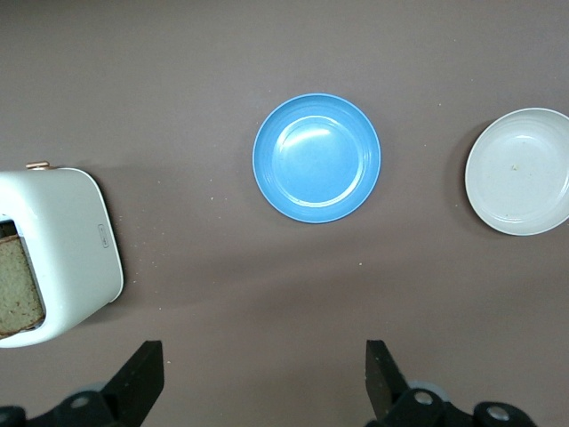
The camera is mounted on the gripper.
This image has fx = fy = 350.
The distance between the lens and the spot at pixel <194, 240> is 57.8 cm.
The distance between the lens and the spot at pixel <143, 157> is 55.9 cm.
Measured from the camera, the spot at pixel <397, 250> is 57.8 cm away.
distance from the spot at pixel <122, 132> to the spot at pixel <397, 250> is roughly 49.3 cm
From the viewpoint of this photo, the spot at pixel <420, 189> is 56.3 cm away.
The distance of the spot at pixel <143, 157> from the spot at pixel <402, 124> is about 42.1 cm.
